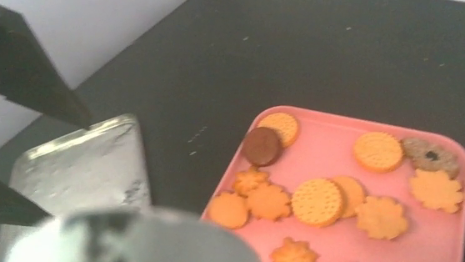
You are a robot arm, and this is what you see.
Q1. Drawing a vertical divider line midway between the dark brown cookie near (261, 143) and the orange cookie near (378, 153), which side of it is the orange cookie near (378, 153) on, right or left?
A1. Right

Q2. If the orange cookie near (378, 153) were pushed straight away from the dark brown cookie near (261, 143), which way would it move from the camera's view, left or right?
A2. Right

